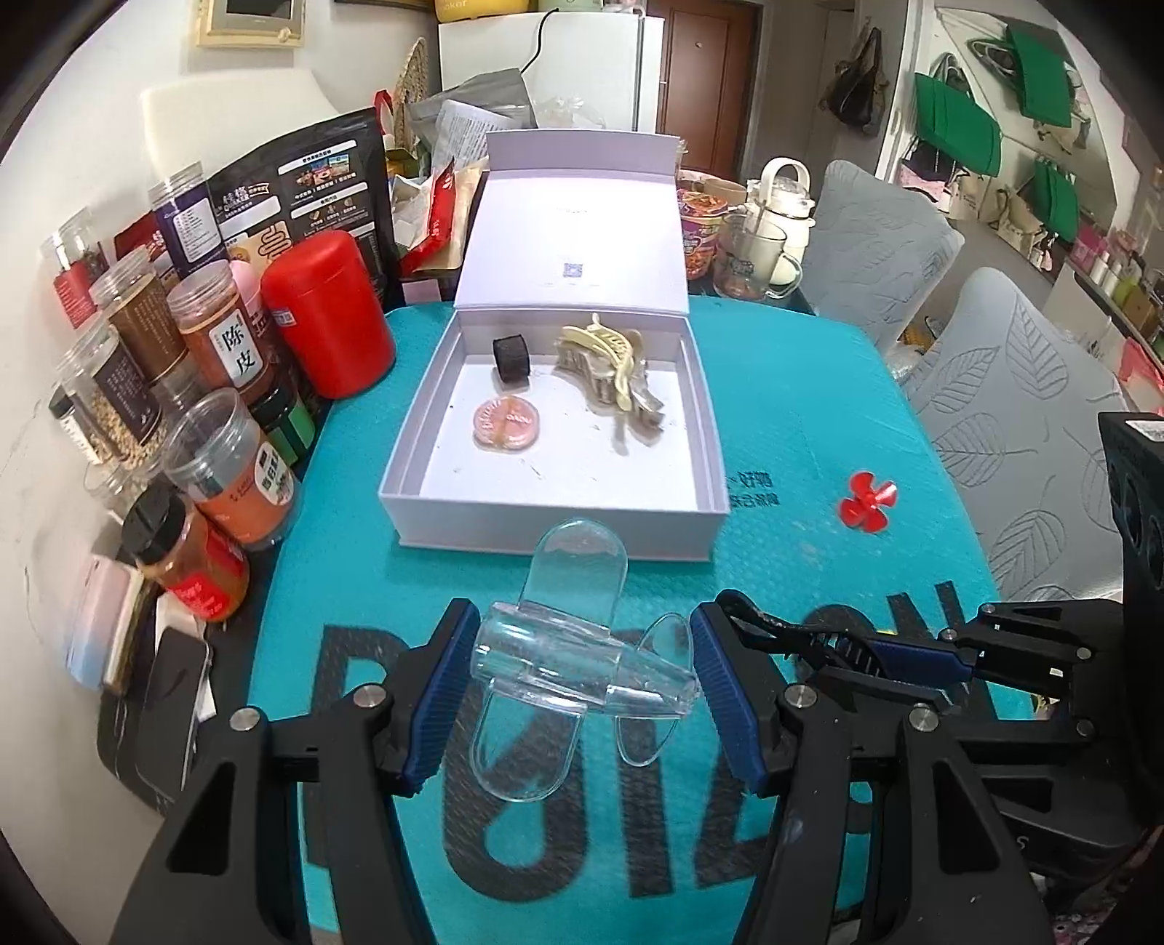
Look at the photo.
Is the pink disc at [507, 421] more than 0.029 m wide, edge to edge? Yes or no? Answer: Yes.
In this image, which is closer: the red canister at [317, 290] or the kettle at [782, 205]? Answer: Closer: the red canister
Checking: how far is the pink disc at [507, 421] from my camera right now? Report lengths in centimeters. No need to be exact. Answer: Approximately 36 cm.
